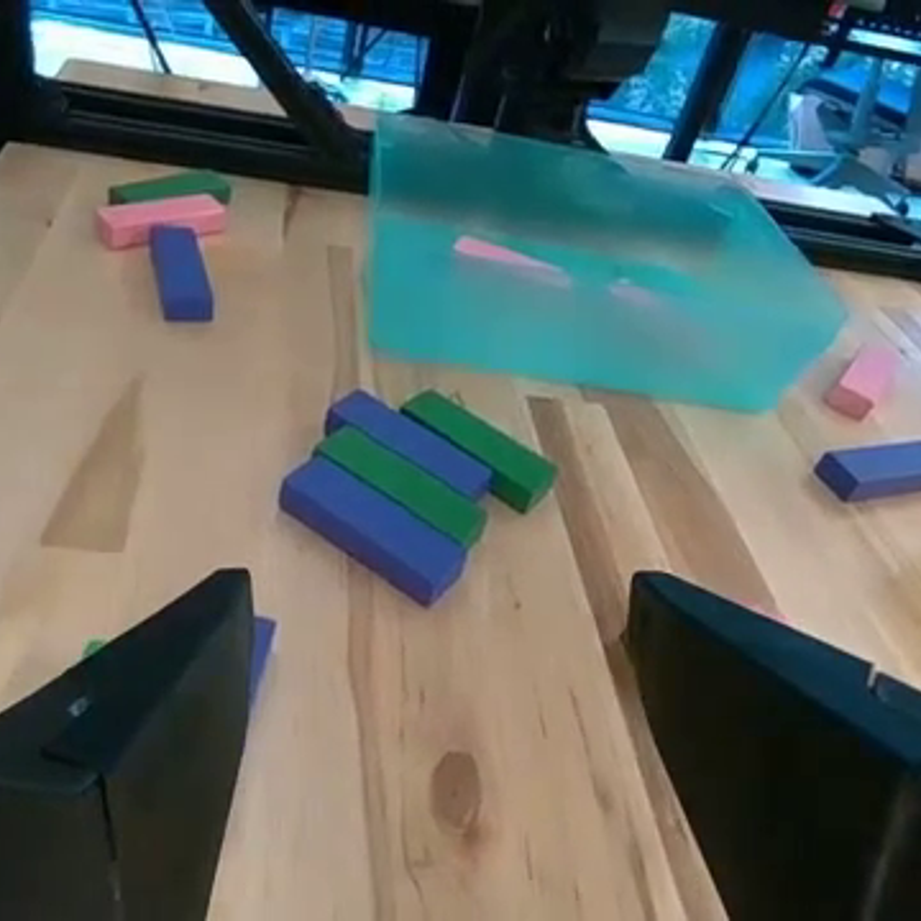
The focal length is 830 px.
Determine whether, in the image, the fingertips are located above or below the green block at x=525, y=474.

below

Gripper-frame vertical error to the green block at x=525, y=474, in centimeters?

down by 7.8 cm

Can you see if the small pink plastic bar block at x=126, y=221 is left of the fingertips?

yes

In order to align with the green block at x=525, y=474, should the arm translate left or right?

right

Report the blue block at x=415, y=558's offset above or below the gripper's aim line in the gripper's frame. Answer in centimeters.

down by 8.9 cm

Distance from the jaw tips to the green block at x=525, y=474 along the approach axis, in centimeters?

roughly 24.4 cm

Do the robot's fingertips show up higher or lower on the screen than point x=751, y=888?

higher

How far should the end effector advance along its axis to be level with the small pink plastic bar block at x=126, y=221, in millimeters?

roughly 392 mm

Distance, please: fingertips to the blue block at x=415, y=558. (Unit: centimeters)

roughly 20.6 cm

